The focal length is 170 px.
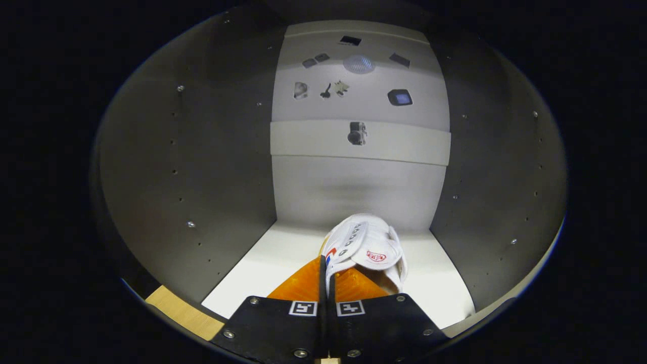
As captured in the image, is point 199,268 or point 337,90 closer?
point 199,268

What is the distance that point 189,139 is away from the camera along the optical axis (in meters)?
0.119

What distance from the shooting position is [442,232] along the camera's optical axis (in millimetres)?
251

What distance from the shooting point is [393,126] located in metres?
0.257

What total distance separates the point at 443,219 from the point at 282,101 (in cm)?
40.5

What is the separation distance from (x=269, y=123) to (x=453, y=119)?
349 millimetres

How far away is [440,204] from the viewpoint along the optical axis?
277mm

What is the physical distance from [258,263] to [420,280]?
0.768 feet

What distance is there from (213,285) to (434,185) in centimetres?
40.7

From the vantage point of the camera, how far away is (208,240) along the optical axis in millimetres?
151

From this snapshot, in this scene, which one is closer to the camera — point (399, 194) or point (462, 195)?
point (462, 195)

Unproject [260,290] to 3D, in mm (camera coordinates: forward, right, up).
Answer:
(154, -83, -144)

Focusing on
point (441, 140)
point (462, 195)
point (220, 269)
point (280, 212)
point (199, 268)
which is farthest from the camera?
point (280, 212)

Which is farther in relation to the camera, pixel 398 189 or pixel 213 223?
pixel 398 189

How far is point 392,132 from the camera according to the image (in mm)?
261

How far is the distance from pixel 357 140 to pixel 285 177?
0.506ft

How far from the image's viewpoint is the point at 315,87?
258 mm

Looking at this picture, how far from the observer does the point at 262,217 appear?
0.283 m

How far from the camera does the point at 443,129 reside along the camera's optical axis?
23.8 centimetres

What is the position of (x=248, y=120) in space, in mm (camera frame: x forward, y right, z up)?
(217, -122, 121)

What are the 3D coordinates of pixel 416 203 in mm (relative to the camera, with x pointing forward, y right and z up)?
(291, 174, -33)

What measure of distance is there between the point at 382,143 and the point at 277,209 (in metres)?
0.255

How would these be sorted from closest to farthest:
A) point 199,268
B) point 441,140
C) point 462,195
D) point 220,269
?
point 199,268, point 220,269, point 462,195, point 441,140
